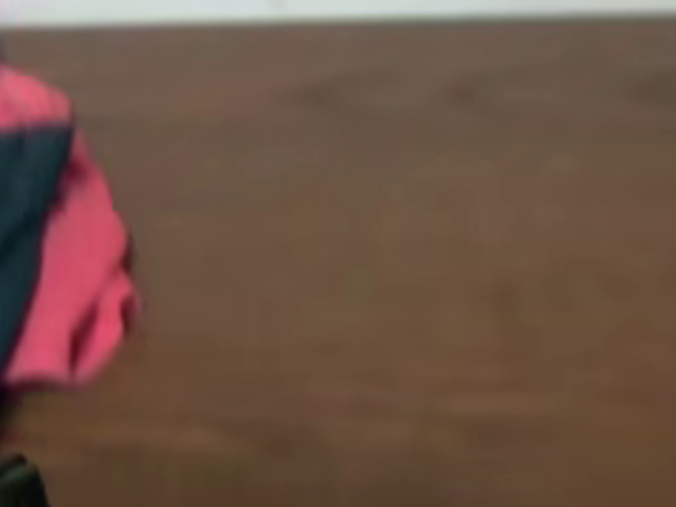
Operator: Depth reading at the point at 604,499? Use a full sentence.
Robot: The picture puts the point at 604,499 at a depth of 31.3 cm.
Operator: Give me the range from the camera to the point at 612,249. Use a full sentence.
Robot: The range from the camera to the point at 612,249 is 41.3 cm.
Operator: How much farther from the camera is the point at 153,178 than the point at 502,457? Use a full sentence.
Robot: With the point at 502,457 set to zero depth, the point at 153,178 sits at 15.4 cm.
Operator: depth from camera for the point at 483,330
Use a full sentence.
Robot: The camera's distance to the point at 483,330 comes out to 38.0 cm.
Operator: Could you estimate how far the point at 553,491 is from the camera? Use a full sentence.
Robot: The point at 553,491 lies at roughly 31.8 cm from the camera.
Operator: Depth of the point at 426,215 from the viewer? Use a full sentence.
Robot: The point at 426,215 lies at roughly 44.2 cm from the camera.
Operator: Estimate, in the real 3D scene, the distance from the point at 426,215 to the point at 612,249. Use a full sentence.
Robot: The point at 426,215 and the point at 612,249 sit about 9.0 cm from each other.
